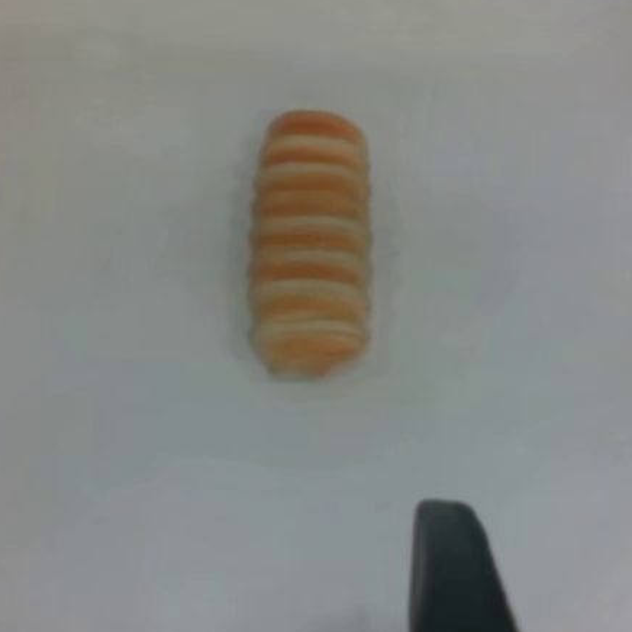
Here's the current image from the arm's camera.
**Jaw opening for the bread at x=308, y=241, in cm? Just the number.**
6.1

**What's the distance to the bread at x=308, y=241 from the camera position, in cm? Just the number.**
43.9

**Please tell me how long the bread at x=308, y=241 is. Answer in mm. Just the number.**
141

